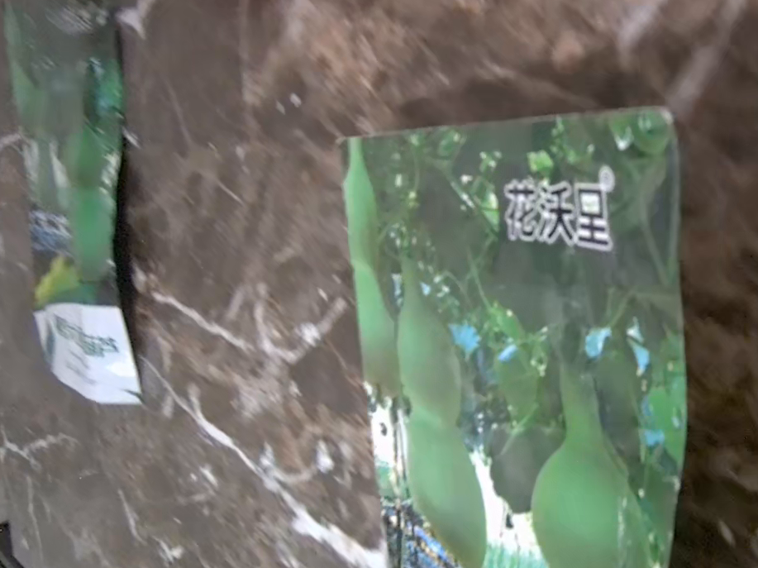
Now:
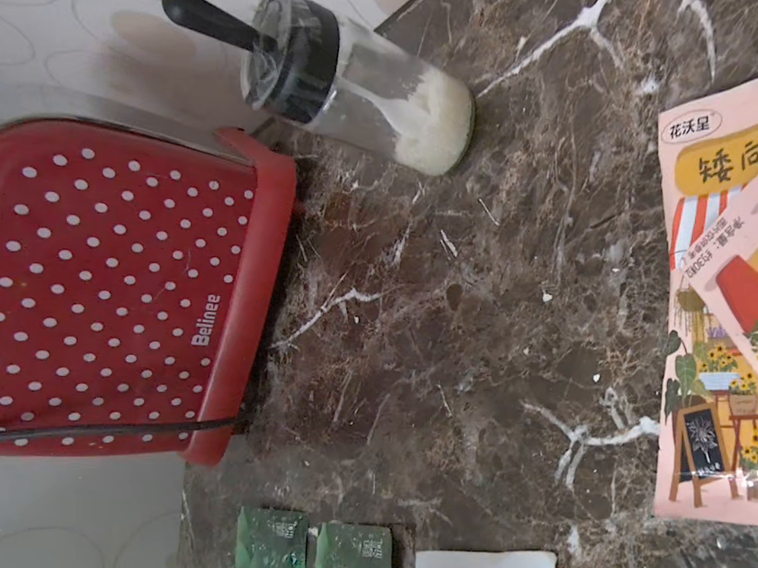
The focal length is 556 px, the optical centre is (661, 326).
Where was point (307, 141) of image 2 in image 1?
out of view
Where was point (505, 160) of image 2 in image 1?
out of view
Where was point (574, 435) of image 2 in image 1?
out of view
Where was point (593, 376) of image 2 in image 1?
out of view
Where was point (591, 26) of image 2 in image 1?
out of view
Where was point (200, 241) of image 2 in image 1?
out of view
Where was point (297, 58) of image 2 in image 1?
out of view
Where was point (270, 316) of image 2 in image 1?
out of view
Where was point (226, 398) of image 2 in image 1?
out of view
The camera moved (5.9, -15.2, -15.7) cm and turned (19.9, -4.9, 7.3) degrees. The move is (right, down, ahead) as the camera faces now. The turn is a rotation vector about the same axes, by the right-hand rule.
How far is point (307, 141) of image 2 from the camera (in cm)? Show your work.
In image 1: out of view, so can't triangulate
Estimated depth: about 51.4 cm
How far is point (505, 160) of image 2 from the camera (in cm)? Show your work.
In image 1: out of view, so can't triangulate
Estimated depth: about 34.3 cm
